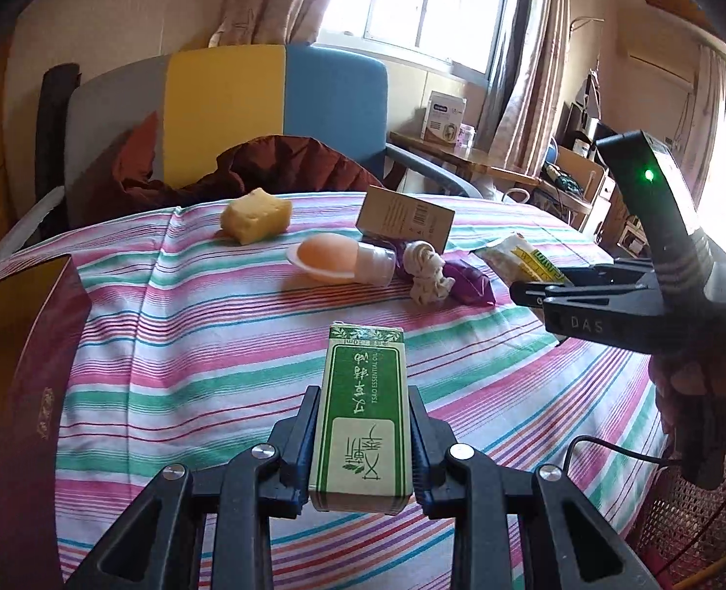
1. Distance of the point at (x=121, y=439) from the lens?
11.6 centimeters
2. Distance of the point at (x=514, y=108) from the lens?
127.8 centimeters
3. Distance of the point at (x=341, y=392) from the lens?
9.6 centimeters
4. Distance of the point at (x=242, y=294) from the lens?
23.4 centimeters
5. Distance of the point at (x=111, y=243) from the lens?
27.3 centimeters
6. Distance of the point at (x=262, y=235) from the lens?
30.8 centimeters
